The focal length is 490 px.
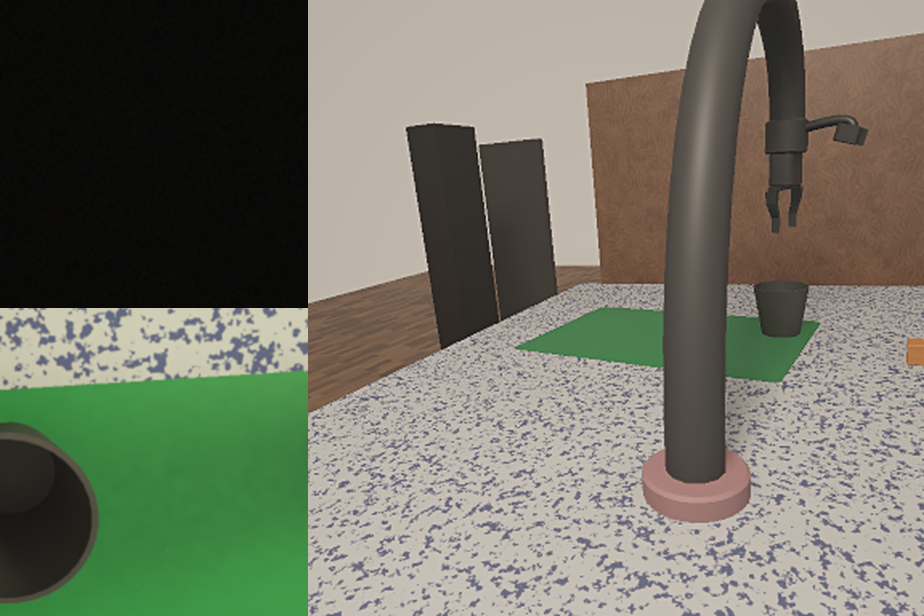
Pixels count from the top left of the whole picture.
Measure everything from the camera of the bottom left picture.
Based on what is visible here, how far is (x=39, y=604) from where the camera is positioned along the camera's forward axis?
0.311m

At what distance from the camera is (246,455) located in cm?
31.6

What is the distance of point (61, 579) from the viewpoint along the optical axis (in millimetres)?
226

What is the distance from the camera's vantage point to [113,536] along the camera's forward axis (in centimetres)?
31.0

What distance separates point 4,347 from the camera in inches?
10.18
